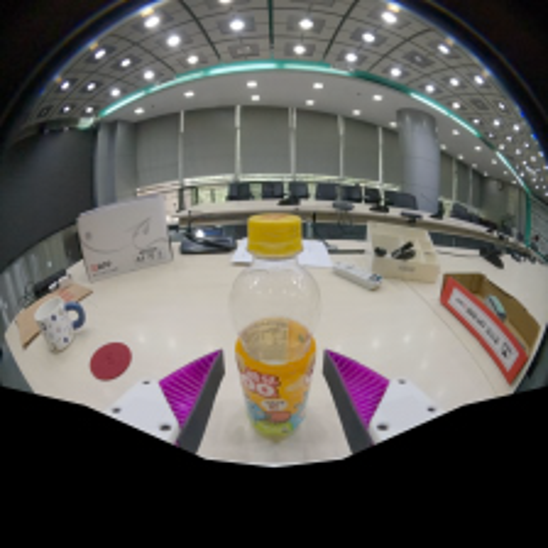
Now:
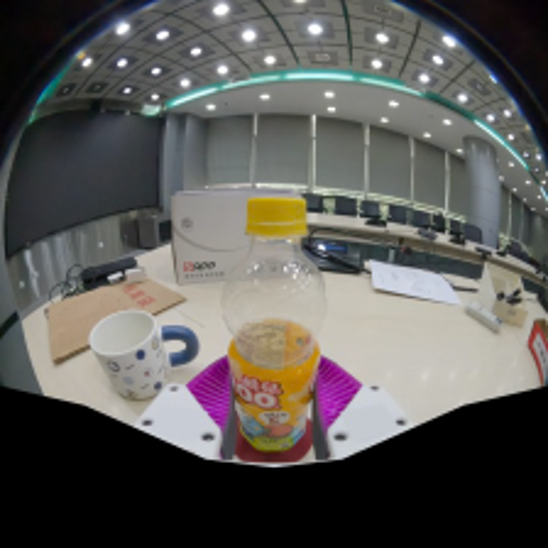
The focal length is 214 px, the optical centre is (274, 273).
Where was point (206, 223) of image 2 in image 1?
[100, 233]
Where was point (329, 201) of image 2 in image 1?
[255, 187]
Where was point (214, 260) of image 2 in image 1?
[109, 259]
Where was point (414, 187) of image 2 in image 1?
[344, 163]
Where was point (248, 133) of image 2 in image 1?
[175, 131]
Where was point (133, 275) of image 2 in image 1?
[63, 281]
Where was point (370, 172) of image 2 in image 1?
[297, 154]
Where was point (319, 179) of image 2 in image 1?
[245, 167]
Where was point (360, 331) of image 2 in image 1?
[197, 296]
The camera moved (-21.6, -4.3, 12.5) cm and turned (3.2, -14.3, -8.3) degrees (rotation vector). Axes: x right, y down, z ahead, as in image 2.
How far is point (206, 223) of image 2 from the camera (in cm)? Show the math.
Same point in image 1: (100, 233)
Lens distortion: too large to triangulate
Estimated depth ≈ 46.6 cm
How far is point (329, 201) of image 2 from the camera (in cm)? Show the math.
Same point in image 1: (255, 187)
Lens distortion: small
Without the rotation = (255, 187) rotated by (-3.2, 14.3, 8.3) degrees = (320, 201)
Disparity in x = 320 - 329 = -9 px, too small to triangulate
Estimated depth ≈ 463.5 cm
